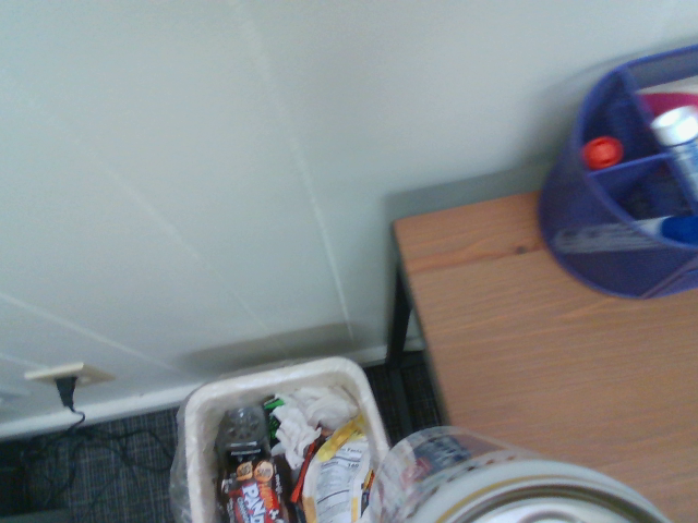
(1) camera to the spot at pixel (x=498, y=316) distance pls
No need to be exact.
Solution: 50 cm or so.
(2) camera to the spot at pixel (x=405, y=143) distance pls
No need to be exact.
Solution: 53 cm or so.
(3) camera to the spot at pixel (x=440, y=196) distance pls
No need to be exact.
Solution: 62 cm or so.
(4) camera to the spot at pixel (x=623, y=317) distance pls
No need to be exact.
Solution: 49 cm or so.
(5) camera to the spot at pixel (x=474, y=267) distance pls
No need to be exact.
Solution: 51 cm or so.
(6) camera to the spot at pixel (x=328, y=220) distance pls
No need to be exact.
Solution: 63 cm or so.
